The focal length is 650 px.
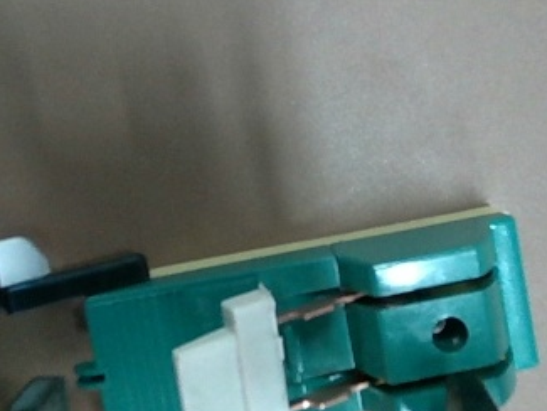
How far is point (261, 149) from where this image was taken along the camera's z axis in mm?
196

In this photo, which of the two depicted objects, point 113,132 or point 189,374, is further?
point 113,132

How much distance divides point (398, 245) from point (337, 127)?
4.5 centimetres

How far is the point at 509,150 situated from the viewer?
198 millimetres

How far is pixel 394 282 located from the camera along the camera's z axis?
0.156 meters

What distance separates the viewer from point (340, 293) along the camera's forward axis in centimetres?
16.8

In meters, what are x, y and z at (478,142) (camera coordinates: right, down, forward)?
(0.063, -0.019, 0.197)

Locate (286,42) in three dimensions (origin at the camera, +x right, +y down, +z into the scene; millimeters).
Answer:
(4, -49, 193)

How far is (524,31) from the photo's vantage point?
193mm

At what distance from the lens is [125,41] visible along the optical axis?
7.55 inches

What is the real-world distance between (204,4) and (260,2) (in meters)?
0.017

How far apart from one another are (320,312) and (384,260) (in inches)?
0.79

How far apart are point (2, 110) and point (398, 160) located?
0.119m

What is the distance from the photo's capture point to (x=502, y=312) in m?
0.165

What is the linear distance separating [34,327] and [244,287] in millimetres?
72

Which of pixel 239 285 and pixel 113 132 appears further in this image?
pixel 113 132

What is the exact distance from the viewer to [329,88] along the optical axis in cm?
19.4

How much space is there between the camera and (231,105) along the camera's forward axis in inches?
7.65

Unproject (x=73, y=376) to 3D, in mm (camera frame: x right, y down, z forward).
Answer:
(-60, 51, 202)

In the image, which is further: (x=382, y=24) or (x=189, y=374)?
(x=382, y=24)
